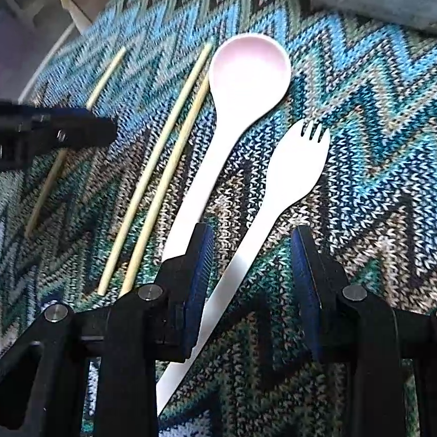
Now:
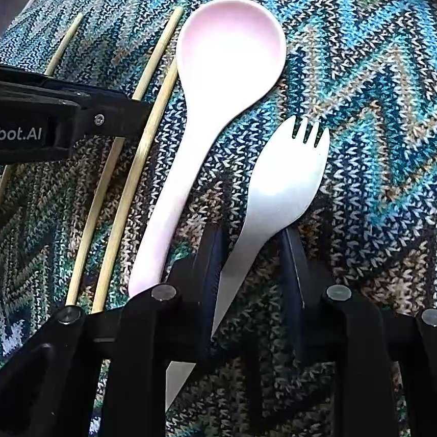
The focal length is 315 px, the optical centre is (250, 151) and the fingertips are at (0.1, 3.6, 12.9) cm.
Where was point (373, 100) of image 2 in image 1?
[357, 105]
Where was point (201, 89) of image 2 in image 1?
[227, 102]
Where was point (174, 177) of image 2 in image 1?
[204, 169]
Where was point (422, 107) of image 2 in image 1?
[396, 107]
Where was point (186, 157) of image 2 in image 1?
[214, 152]
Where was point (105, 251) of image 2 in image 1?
[141, 232]
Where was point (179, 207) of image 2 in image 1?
[208, 190]
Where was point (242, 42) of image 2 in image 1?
[258, 67]
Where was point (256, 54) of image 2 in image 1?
[269, 75]
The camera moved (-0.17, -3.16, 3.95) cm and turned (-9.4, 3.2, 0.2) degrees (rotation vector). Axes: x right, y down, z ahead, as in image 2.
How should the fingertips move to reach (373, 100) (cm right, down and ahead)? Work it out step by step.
Match in image 1: (357, 105)
Lens distortion: small
With the camera's turn undone = (357, 105) rotated by (9.4, -3.2, -0.2) degrees = (341, 51)
Parallax in y = 51 - 100 = -49 px
Pixels from centre = 51 - 151 = -100 px
Depth = (focal length · move down - pixels from centre · move ahead) / parallax = (315 · (-3.16) - (-100) · 3.95) / (-49) = (-995.4 - (-395)) / (-49) = -600.4 / (-49) = 12.3 cm
Right of the camera ≈ 5.0 cm
Down from the camera ≈ -2.1 cm
Offset = (right, down, depth) - fingertips = (5.0, -2.1, 12.3) - (0.1, 3.6, 12.9) = (4.9, -5.7, -0.6) cm
If I closed now, would that point be between the fingertips? no
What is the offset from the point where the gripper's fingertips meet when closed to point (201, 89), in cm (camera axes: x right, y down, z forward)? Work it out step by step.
Match in image 1: (227, 102)
Lens distortion: small
With the camera's turn undone = (227, 102) rotated by (9.4, -3.2, -0.2) degrees = (208, 47)
Parallax in y = 47 - 89 = -42 px
Pixels from centre = 47 - 151 = -104 px
Depth = (focal length · move down - pixels from centre · move ahead) / parallax = (315 · (-3.16) - (-104) · 3.95) / (-42) = (-995.4 - (-410.8)) / (-42) = -584.6 / (-42) = 13.9 cm
Right of the camera = (x - centre x) · depth / focal length = (201 - 250) · 13.9 / 315 = -2.2 cm
Down from the camera = (y - centre y) · depth / focal length = (89 - 151) · 13.9 / 315 = -2.7 cm
Offset = (right, down, depth) - fingertips = (-2.2, -2.7, 13.9) - (0.1, 3.6, 12.9) = (-2.3, -6.3, 1.0) cm
If I closed now, would that point be between the fingertips? no
